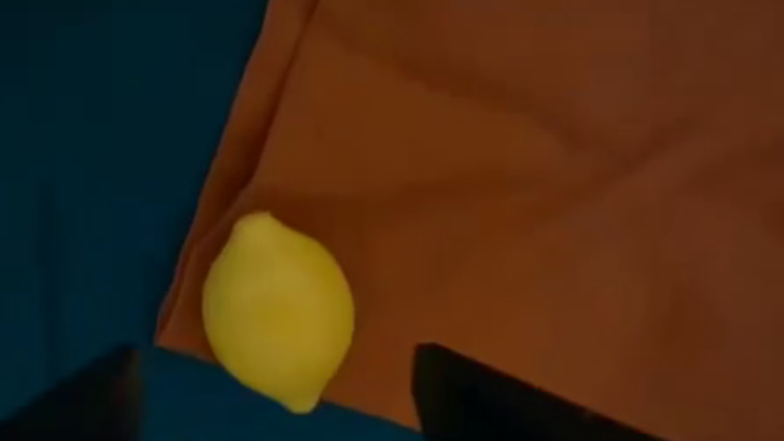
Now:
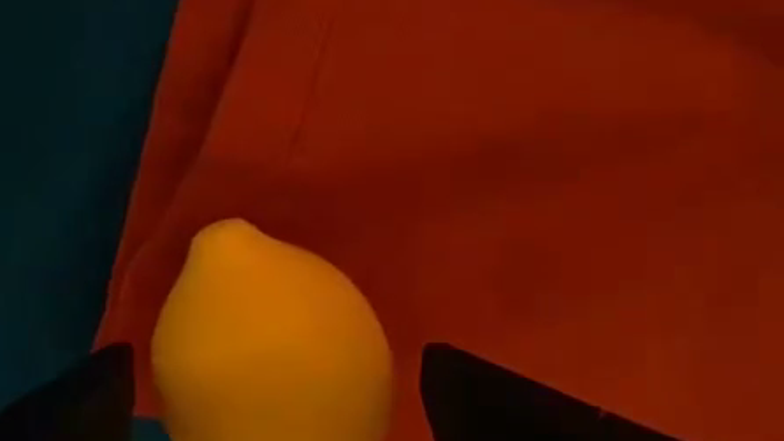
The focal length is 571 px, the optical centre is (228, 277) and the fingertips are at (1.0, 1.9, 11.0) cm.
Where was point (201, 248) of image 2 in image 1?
[240, 229]
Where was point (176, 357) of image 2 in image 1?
[220, 294]
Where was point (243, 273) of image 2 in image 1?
[267, 244]
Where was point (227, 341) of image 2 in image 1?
[253, 285]
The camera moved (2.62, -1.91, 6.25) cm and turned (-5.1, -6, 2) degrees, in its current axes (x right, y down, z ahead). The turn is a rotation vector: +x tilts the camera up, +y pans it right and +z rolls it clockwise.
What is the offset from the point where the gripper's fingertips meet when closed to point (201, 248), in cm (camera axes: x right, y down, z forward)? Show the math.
Same point in image 1: (240, 229)
Lens distortion: small
With the camera's turn undone = (240, 229) rotated by (5.1, 6, -2) degrees = (298, 175)
Shift in x = 298 − 201 = 97 px
Pixels from centre = 298 − 228 = 70 px
Depth = (focal length × move right − pixels from centre × move ahead) ÷ shift = (571 × 2.62 − 70 × 6.25) ÷ 97 = (1496.02 − 437.5) ÷ 97 = 1058.52 ÷ 97 = 10.9 cm
Right of the camera = (x − centre x) × depth ÷ focal length = (201 − 228) × 10.9 ÷ 571 = -0.5 cm
Down from the camera = (y − centre y) × depth ÷ focal length = (248 − 277) × 10.9 ÷ 571 = -0.6 cm
From the fingertips = (right, down, depth) − fingertips = (-0.5, -0.6, 10.9) − (1.0, 1.9, 11.0) = (-1.5, -2.5, -0.1) cm
Between the fingers? no
